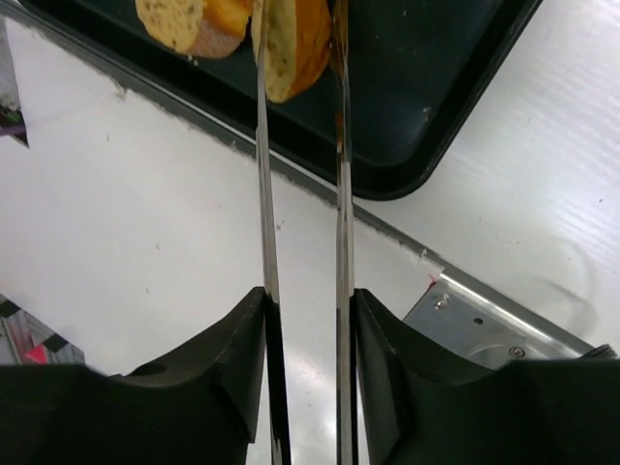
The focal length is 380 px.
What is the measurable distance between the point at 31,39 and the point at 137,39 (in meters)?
0.115

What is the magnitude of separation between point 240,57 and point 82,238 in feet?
1.054

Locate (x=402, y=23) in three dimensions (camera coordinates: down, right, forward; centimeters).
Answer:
(-11.4, 4.5, 20.1)

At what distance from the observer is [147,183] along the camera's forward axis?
0.345 metres

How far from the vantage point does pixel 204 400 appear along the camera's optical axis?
0.198ft

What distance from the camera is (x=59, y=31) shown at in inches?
11.62

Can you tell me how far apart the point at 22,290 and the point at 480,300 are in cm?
67.5

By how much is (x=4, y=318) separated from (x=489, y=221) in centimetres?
76.9

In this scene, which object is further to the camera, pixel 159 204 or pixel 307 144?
pixel 159 204

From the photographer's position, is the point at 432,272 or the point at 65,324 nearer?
the point at 432,272

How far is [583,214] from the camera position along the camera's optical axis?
0.212 m

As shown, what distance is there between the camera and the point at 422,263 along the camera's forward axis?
0.270 m

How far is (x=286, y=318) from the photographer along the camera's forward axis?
36.1 cm

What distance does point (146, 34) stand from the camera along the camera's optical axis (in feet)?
0.890

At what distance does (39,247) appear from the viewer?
1.657ft

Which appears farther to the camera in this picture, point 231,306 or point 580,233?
point 231,306

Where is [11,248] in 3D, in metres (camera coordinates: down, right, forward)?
(0.016, -0.440, 0.542)
